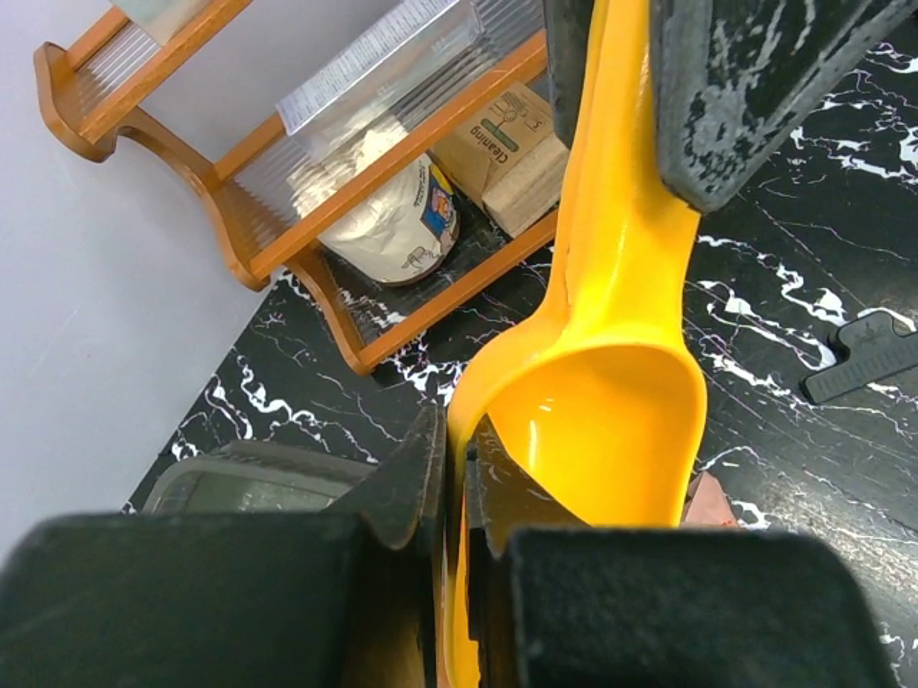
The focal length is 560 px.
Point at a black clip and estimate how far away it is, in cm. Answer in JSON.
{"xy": [871, 351], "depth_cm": 38.3}
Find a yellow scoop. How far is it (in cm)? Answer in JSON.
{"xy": [591, 390], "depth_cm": 14.5}
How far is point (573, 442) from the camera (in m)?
0.156
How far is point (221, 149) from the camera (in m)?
0.504
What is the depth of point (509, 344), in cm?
12.8
